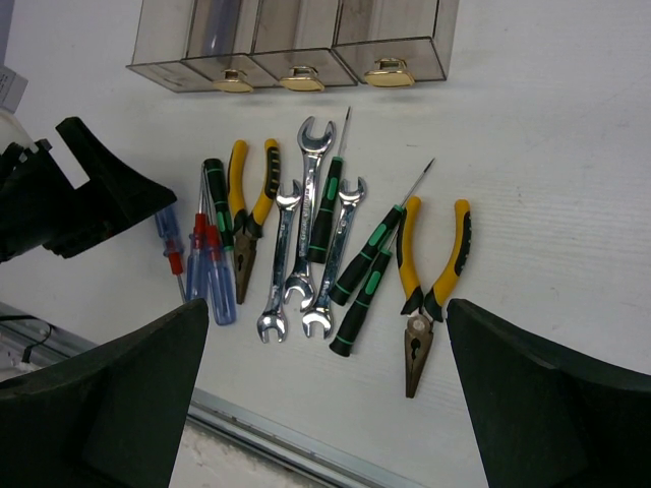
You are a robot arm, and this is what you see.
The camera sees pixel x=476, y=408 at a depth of 0.120 m.
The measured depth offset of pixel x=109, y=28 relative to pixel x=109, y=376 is 0.449 m.
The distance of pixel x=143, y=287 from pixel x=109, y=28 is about 0.356 m.
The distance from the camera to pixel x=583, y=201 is 0.284 m.
